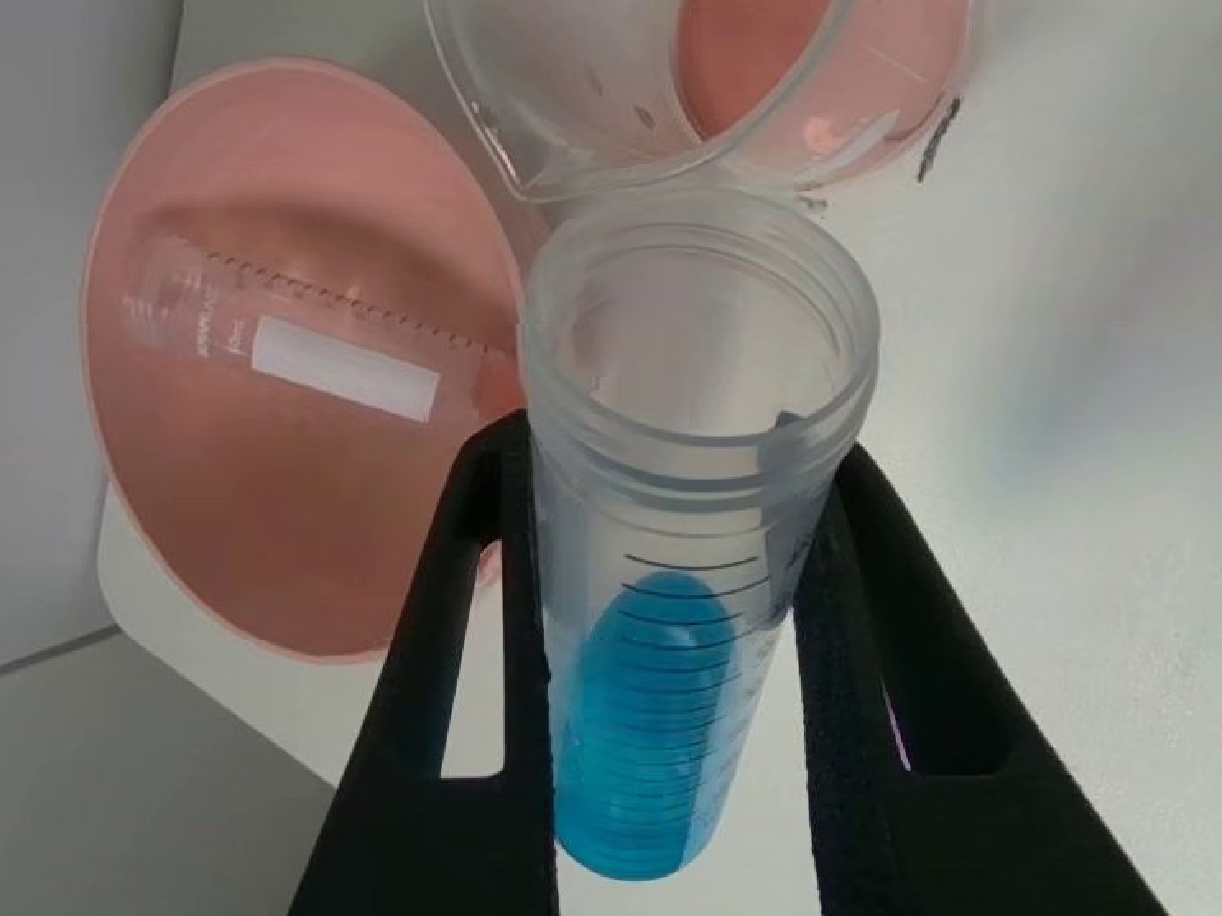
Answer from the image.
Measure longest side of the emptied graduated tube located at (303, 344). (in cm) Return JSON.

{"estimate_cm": 10.2}

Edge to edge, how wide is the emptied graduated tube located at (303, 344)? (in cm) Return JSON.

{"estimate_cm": 2.8}

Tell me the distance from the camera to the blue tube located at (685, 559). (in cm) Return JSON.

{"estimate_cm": 10.5}

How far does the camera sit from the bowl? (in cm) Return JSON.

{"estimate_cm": 30.5}

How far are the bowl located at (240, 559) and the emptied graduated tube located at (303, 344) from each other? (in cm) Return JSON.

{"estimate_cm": 6.8}

